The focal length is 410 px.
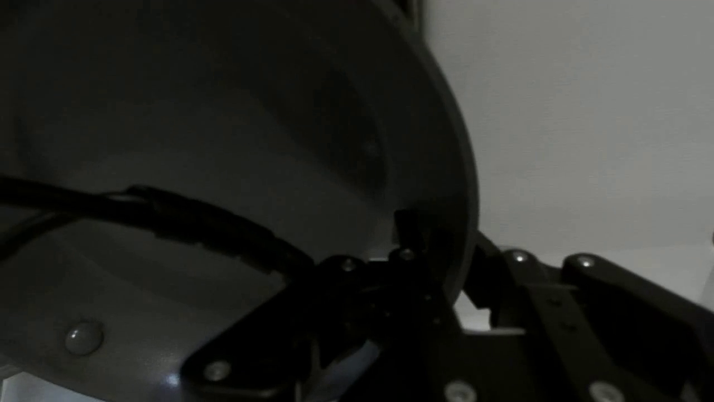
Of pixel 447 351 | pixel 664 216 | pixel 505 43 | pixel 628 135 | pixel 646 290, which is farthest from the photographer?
pixel 664 216

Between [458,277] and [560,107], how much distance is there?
0.113 meters

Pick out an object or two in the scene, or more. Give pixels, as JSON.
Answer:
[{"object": "pan", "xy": [223, 134]}]

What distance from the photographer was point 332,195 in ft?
0.615

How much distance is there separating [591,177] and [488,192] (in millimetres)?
54

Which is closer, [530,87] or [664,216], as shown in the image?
[530,87]

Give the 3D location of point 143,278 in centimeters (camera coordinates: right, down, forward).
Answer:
(-10.5, 3.7, 20.0)

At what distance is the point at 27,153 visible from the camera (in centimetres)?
17.4

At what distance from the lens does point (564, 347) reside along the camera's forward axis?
7.9 centimetres

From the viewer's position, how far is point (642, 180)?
0.219 metres

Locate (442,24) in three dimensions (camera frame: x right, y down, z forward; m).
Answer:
(0.036, -0.078, 0.179)

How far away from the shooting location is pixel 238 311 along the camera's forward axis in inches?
8.13

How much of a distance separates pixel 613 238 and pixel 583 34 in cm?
12.2

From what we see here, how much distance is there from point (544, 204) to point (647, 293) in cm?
12.5

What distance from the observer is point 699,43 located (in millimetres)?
182

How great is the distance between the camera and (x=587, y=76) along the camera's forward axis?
19.0cm

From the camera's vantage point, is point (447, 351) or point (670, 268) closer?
point (447, 351)

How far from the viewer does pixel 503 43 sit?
183 millimetres
